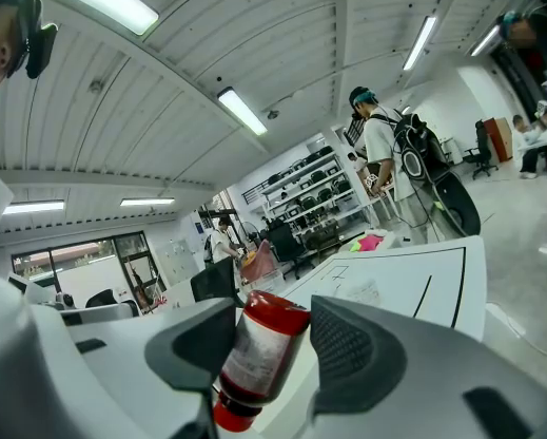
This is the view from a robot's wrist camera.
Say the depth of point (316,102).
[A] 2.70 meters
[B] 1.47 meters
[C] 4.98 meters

A

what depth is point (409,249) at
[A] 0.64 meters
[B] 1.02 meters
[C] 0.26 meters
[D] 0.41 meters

D

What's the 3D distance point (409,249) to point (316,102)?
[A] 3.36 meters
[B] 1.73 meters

A

